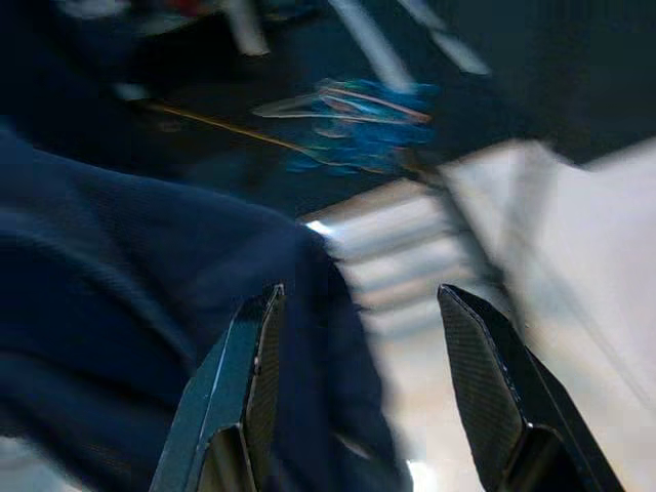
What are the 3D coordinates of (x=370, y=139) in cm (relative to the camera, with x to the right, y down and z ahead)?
(10.4, -24.5, 101.7)

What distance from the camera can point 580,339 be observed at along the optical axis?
73.1cm

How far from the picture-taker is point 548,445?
66 mm

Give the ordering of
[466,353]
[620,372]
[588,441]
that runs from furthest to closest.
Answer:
[620,372], [466,353], [588,441]

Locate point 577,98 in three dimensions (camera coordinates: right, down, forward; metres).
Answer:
(0.596, -0.336, 0.989)

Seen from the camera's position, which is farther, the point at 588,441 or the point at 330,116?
the point at 330,116

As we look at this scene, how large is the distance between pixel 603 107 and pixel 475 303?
1.108m

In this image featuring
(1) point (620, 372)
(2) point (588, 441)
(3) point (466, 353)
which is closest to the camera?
(2) point (588, 441)

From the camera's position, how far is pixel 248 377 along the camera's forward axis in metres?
0.074

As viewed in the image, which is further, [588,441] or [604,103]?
[604,103]

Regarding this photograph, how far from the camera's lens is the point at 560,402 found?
0.232 ft

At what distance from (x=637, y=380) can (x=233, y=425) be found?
2.726 ft

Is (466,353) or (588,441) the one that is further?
(466,353)

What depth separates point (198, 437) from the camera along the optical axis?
0.223 feet

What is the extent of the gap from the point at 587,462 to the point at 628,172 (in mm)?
1020

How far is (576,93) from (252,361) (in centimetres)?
116.6

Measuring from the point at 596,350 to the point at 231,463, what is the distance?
0.822 metres

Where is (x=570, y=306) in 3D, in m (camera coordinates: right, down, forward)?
(0.447, 0.124, 0.762)

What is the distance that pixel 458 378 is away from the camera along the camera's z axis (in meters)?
0.101

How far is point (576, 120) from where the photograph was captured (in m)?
0.957

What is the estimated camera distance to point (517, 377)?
73mm

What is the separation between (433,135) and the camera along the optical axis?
98.5cm

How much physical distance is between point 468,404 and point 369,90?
43.99 inches
